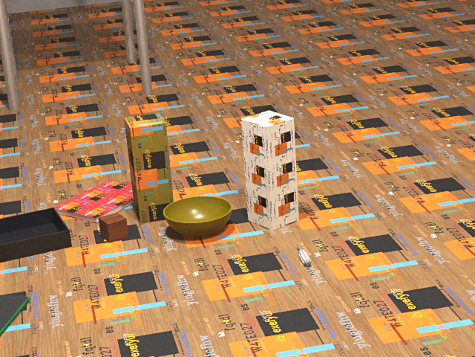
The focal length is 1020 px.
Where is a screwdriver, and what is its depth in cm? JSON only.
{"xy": [303, 256], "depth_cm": 181.9}
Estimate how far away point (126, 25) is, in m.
3.229
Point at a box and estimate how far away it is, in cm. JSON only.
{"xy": [270, 169], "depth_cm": 192.4}
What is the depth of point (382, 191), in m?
2.116
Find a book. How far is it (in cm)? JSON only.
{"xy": [98, 201], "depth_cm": 213.7}
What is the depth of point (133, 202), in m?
2.149
